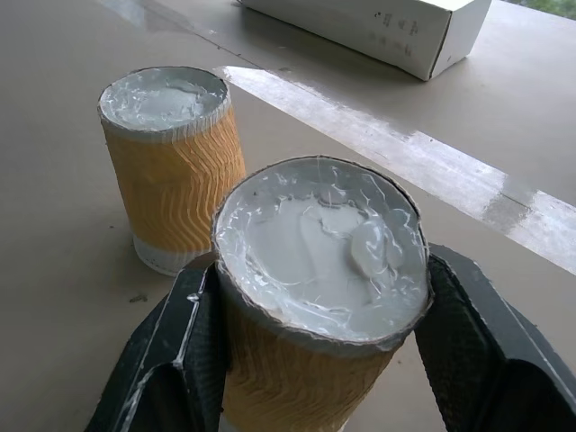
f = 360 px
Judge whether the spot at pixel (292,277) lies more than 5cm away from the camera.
Yep.
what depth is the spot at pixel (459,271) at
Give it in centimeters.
Around 7.7cm.
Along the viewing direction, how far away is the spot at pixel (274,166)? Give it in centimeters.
Around 9.6cm.
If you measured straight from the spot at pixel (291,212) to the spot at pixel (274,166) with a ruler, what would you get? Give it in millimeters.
Around 15mm.
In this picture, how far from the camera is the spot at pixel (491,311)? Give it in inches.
Around 2.6in.
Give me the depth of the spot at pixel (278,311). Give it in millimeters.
Around 71mm.
